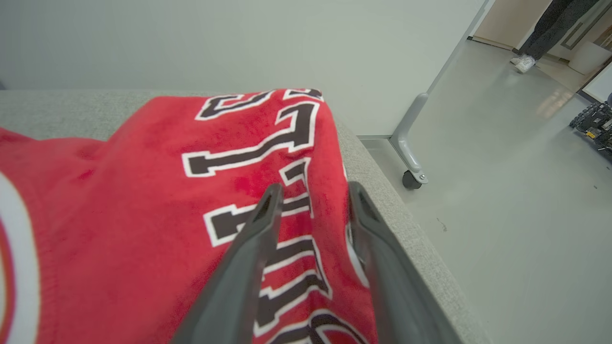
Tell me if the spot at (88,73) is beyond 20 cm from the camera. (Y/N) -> Y
